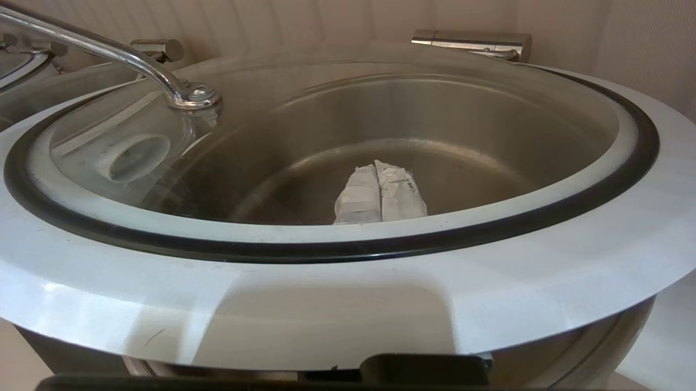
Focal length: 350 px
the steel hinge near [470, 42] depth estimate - 13.4 inches
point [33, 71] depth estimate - 25.4 inches
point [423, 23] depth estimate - 14.5 inches
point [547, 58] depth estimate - 12.8 inches
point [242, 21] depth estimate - 19.7 inches
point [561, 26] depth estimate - 11.9 inches
